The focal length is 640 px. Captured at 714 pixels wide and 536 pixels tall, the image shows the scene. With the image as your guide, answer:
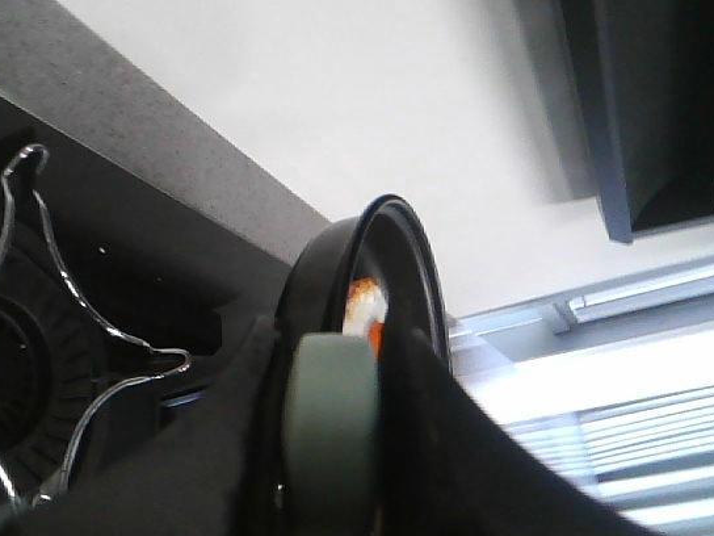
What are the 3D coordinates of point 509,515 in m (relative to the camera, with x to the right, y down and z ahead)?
(0.015, 0.024, 0.066)

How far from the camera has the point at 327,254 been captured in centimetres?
18.3

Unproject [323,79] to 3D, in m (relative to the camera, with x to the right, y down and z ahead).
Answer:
(-0.029, -0.162, 0.545)

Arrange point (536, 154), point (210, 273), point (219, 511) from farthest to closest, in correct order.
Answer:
point (536, 154)
point (210, 273)
point (219, 511)

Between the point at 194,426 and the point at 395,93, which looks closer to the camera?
the point at 194,426

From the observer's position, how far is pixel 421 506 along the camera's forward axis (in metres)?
0.083

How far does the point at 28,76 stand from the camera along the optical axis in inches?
15.40

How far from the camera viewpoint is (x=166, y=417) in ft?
1.085

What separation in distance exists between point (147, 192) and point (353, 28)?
201 mm

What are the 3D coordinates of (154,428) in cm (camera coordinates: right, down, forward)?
(-10.0, 7.9, 32.3)

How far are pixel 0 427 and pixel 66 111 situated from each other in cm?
22.4

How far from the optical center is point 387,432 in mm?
105

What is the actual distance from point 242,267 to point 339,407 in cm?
48.5

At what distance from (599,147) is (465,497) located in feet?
1.889

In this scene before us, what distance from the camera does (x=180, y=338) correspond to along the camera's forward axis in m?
0.464

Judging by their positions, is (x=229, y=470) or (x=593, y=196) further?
(x=593, y=196)

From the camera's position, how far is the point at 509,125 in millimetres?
647

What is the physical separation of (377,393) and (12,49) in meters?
0.385

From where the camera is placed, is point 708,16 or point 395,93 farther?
point 395,93

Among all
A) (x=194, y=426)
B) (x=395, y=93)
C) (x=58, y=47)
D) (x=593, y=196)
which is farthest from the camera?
(x=593, y=196)

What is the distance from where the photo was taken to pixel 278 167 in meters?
0.679

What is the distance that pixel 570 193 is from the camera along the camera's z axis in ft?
2.662

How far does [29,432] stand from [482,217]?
2.171ft
